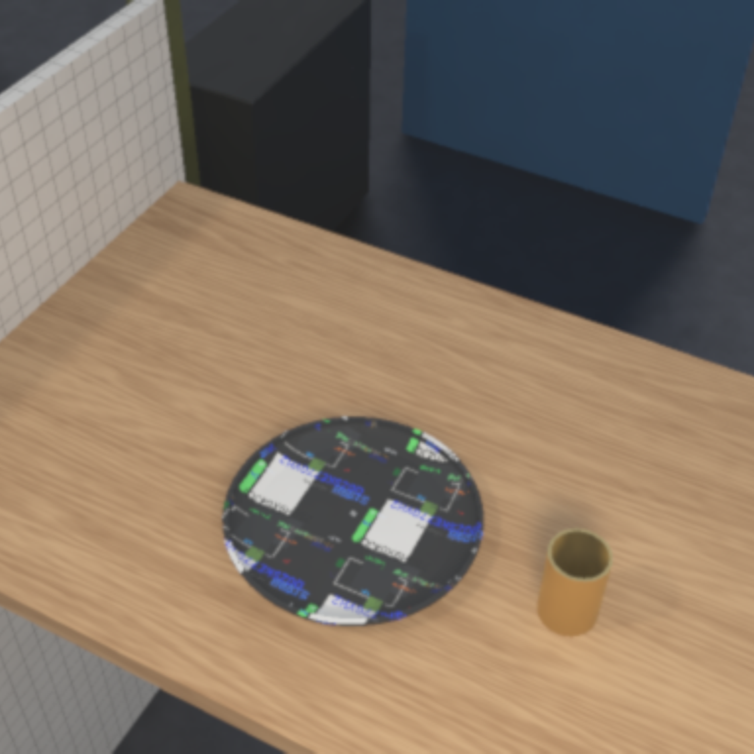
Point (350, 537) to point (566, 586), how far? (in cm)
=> 20 cm
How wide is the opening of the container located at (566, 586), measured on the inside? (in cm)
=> 5 cm
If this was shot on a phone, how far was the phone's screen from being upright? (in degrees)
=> 45 degrees
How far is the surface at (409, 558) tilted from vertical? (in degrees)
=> 90 degrees
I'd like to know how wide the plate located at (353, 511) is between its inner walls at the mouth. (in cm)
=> 22 cm
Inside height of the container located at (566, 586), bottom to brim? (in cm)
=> 7 cm
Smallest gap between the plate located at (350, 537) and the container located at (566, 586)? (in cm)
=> 6 cm
